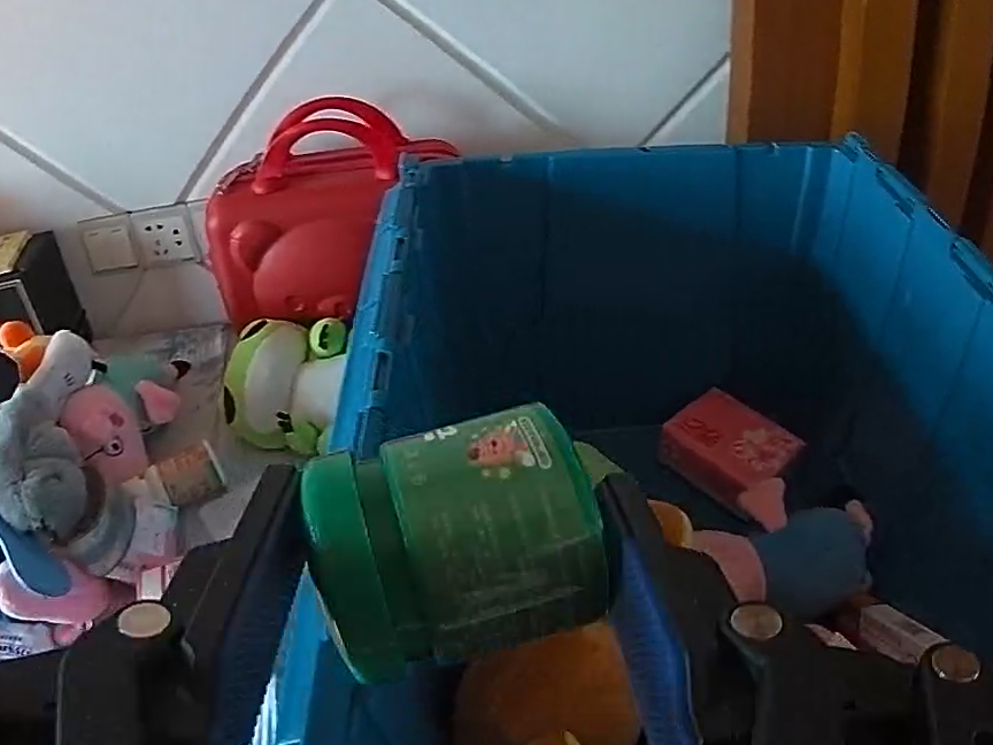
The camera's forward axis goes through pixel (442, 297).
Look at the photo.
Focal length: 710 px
Q: Find the green jar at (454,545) in the camera frame (x right, y down, z forward) and report its coordinates in cm.
A: (0.2, 3.5, 9.9)
Q: Estimate the camera-relative 3D coordinates of the green frog plush. Units: cm. Axes: x right, y down, z forward.
A: (-16.5, 8.1, 71.2)
